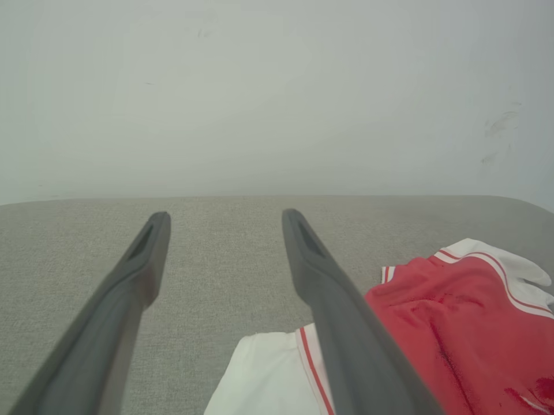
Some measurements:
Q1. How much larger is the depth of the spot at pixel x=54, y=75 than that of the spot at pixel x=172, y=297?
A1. 187 mm

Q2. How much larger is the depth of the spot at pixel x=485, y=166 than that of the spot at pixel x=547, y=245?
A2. 339 mm

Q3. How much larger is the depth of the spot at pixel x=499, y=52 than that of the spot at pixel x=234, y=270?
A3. 323 mm

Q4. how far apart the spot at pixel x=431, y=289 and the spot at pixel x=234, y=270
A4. 205 mm

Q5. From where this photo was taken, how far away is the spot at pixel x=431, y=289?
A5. 303 mm

